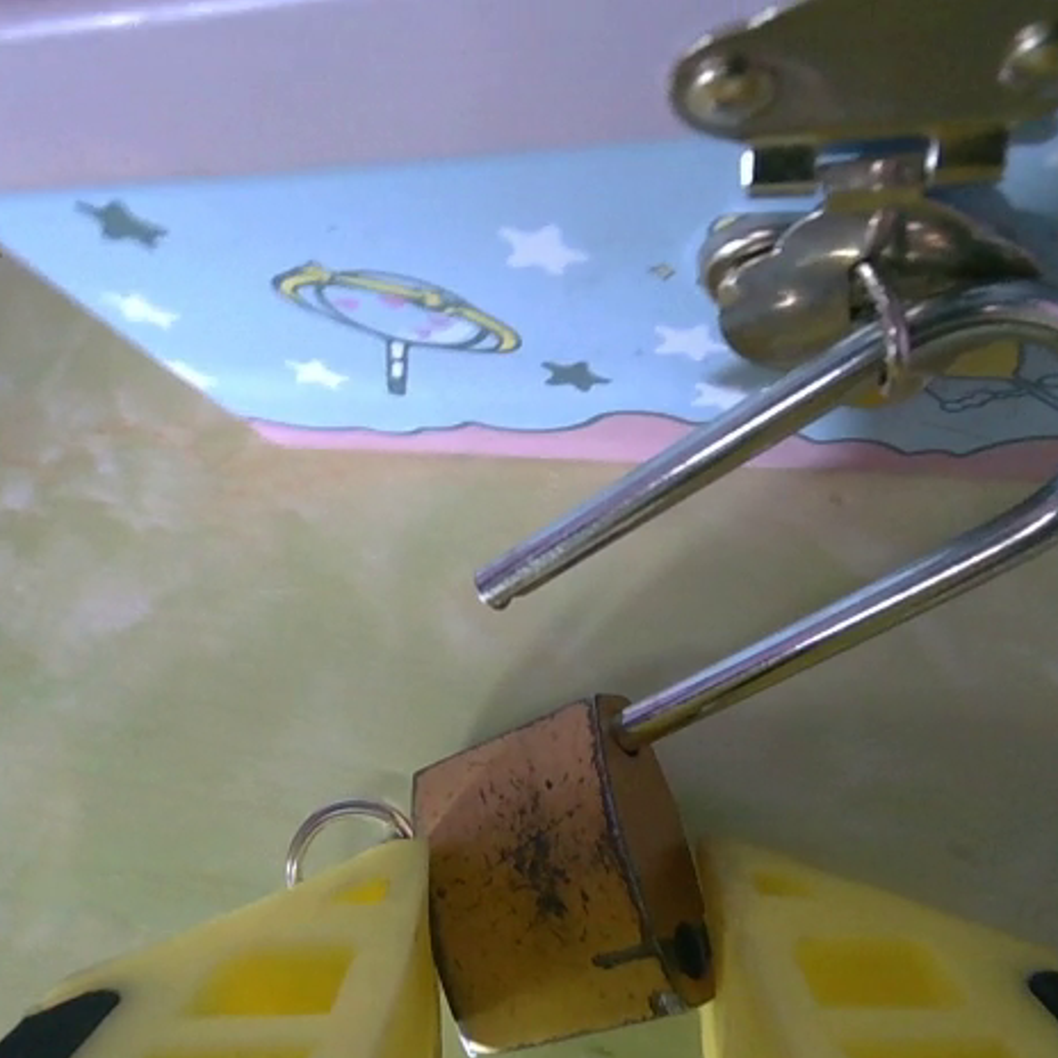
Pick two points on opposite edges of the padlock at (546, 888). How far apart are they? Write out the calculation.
Real size: about 2.9 cm
Edge pixels: (485, 743), (606, 1028)
Size in the image = sqrt((606 - 485)^2 + (1028 - 743)^2) = 310 px
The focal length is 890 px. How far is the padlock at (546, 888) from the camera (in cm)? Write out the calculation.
Distance = focal length * real size / size in the image = 890 * 2.9 / 310 = 8.3 cm
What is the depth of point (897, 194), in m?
0.056
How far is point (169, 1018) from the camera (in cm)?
6.1
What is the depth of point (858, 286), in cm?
6.4
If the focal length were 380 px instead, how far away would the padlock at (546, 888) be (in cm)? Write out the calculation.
Distance = focal length * real size / size in the image = 380 * 2.9 / 310 = 3.6 cm
